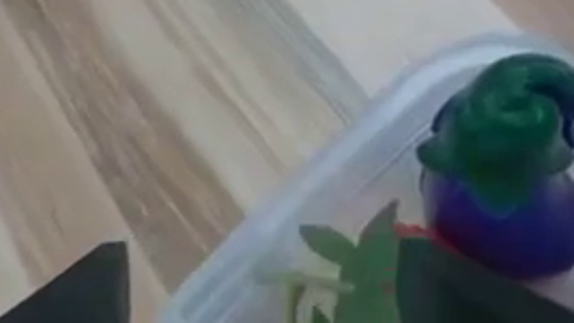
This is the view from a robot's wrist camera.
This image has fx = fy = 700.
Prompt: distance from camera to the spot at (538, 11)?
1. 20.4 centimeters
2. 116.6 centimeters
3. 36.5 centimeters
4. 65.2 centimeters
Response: 1

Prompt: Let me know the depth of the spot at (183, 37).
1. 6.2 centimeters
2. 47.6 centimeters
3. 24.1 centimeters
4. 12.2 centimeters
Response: 3

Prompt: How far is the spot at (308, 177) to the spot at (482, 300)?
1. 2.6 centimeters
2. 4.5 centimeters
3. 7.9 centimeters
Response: 3

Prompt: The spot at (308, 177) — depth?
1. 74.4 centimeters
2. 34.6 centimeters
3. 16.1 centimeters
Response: 3

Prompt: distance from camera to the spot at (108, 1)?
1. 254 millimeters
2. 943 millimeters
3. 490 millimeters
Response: 1

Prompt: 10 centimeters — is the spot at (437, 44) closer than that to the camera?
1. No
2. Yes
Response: 1

